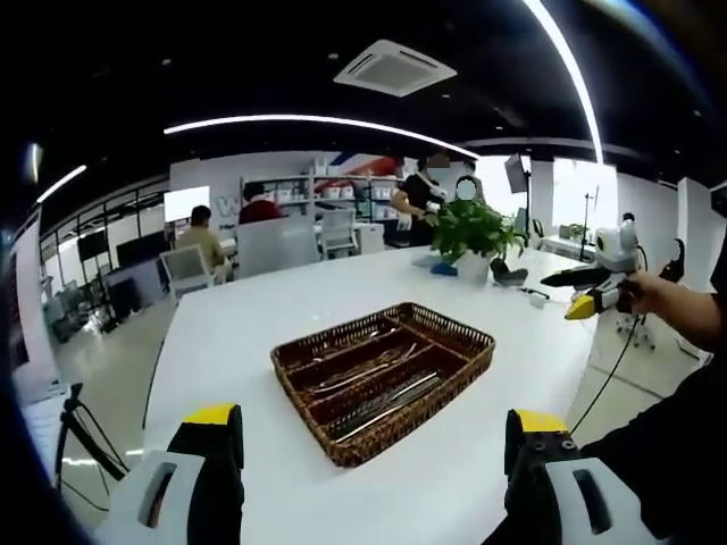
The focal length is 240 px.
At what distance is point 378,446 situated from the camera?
259 millimetres

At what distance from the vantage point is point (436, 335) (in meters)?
0.516

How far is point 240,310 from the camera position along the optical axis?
0.660 metres

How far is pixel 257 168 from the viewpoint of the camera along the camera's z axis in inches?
143.84

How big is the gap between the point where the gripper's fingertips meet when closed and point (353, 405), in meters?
0.240

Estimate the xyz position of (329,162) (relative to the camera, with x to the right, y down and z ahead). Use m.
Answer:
(-0.928, -2.583, 4.208)

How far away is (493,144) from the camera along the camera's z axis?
411.0cm

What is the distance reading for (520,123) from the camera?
9.185 feet

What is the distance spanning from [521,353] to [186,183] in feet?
16.642

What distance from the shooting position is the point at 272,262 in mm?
1169

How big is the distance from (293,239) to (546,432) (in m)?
1.308

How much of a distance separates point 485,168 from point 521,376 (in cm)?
557.9

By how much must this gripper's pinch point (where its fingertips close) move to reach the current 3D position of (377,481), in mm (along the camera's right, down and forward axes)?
(4, 174, 96)

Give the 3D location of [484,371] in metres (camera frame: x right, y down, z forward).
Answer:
(0.201, 0.147, 0.400)

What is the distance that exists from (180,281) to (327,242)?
1829mm

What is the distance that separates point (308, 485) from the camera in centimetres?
20.9

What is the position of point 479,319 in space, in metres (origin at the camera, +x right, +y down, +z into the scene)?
(0.276, 0.071, 0.599)

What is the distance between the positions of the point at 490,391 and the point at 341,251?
2.743 m

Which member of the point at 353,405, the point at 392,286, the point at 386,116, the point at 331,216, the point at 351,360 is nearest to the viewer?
the point at 353,405

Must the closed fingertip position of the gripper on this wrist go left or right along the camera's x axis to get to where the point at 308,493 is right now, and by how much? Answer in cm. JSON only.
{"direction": "left", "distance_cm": 7.7}

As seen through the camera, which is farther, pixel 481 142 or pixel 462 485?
pixel 481 142

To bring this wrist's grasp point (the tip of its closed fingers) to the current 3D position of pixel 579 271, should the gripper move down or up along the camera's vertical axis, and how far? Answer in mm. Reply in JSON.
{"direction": "up", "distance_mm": 88}

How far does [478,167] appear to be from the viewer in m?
4.667

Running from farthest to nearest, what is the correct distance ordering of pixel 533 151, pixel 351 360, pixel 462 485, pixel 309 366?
pixel 533 151 > pixel 351 360 > pixel 309 366 > pixel 462 485

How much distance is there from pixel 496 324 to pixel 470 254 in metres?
0.367

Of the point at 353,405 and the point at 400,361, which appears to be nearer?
the point at 353,405

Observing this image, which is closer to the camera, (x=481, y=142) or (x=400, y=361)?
(x=400, y=361)
